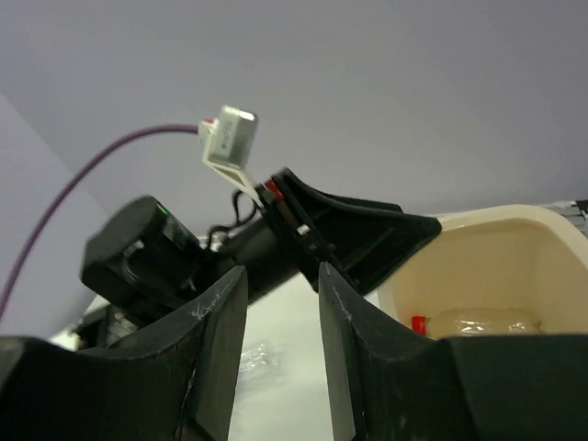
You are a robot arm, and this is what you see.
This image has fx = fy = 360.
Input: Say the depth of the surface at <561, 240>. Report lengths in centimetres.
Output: around 37.1 cm
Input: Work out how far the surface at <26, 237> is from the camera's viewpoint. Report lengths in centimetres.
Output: around 83.1 cm
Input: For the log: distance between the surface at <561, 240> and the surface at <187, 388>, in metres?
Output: around 0.423 m
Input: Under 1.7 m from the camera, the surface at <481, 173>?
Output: yes
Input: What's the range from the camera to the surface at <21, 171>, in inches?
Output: around 32.8 in
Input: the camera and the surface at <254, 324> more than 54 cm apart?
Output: yes
